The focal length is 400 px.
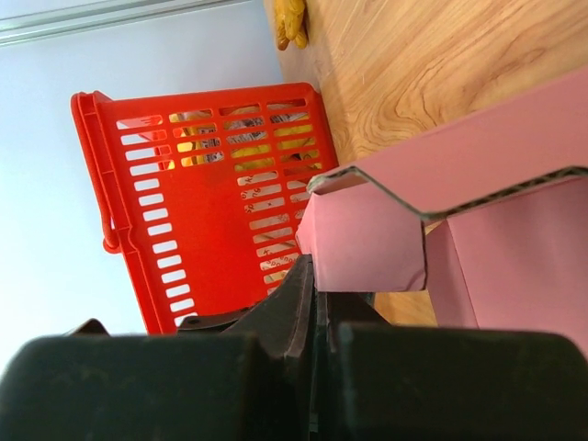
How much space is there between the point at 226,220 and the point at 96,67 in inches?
19.73

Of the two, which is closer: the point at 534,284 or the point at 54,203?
the point at 534,284

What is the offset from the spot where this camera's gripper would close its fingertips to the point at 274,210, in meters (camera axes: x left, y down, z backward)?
(0.023, -0.028, -0.278)

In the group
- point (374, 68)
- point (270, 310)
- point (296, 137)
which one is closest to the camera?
point (270, 310)

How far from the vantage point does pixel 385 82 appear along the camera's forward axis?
24.6cm

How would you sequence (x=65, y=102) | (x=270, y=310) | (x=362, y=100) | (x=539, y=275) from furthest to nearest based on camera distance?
(x=65, y=102) → (x=362, y=100) → (x=539, y=275) → (x=270, y=310)

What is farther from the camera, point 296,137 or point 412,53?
point 296,137

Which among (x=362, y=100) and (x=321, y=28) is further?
(x=321, y=28)

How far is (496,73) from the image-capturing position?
0.141 metres

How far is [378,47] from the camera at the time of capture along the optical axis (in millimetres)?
243

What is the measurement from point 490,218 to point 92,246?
0.733m

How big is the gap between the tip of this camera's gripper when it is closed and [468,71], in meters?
0.105

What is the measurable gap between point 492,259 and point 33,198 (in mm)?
783

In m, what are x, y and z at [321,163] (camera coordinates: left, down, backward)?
(-0.031, -0.064, -0.438)

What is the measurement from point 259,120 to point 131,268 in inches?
7.86

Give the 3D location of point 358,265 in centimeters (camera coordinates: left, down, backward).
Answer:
(-1.5, 1.0, -9.1)

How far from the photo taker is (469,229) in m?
0.189

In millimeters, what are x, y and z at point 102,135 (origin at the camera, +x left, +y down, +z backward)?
(182, -81, -384)

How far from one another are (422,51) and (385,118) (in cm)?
7.3

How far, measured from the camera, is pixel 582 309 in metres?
0.128

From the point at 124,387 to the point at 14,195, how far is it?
84.2cm

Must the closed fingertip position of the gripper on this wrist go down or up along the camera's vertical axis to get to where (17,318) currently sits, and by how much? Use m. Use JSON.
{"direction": "down", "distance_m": 0.159}

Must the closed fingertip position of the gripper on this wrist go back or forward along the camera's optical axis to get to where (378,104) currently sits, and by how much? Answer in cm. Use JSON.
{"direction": "forward", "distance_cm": 12.0}

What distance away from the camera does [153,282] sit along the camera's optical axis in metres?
0.401

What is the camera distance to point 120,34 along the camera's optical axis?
726mm

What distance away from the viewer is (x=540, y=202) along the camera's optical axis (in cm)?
13.5

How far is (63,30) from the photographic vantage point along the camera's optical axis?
0.710 meters
